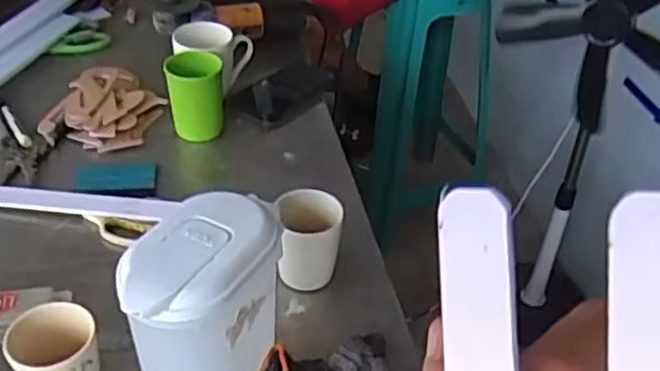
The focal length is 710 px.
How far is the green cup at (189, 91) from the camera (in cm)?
99.1
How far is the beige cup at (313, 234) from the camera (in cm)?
77.1
